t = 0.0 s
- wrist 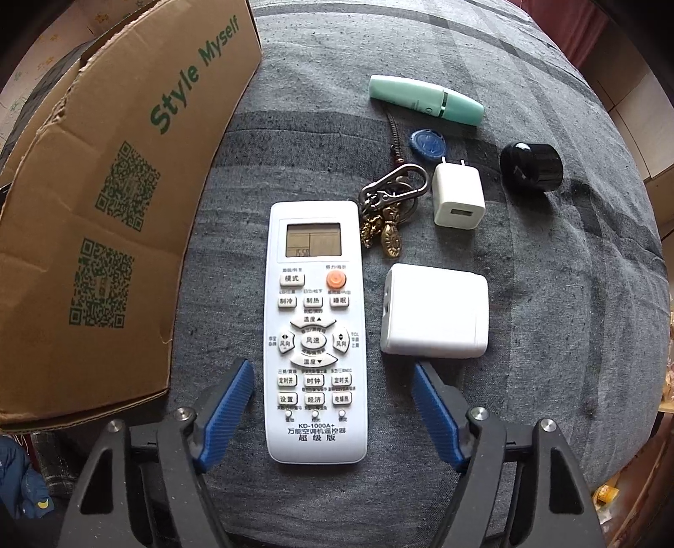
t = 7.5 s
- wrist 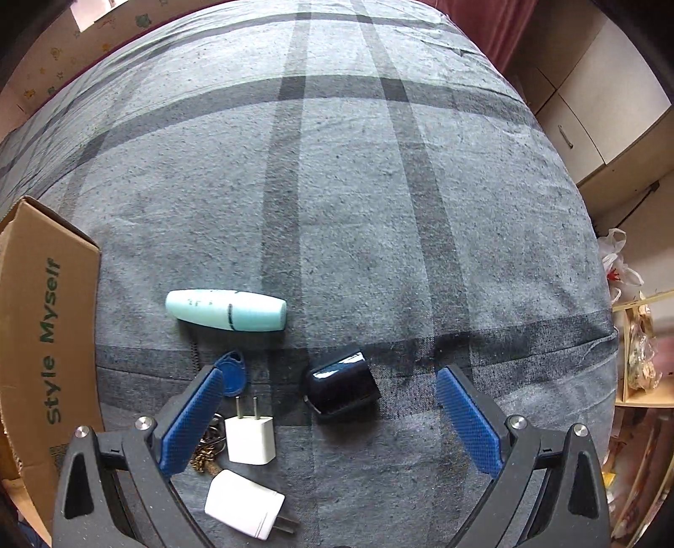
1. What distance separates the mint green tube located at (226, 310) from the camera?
14.9 centimetres
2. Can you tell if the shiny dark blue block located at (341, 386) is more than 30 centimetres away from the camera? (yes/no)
no
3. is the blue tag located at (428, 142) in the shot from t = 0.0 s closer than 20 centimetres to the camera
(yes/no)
yes
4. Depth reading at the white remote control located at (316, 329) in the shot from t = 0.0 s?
11.4 centimetres
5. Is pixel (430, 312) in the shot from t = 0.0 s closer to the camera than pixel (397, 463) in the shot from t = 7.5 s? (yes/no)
yes
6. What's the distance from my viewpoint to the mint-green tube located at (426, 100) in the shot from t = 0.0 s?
13.5 centimetres
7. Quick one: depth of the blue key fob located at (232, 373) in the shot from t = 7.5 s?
16.0 centimetres
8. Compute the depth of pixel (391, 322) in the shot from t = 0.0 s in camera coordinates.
11.0 centimetres
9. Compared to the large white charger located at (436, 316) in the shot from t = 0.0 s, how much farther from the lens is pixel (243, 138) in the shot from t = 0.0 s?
3.8 centimetres
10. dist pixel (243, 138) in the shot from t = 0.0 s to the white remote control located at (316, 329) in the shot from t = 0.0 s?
13.6 centimetres
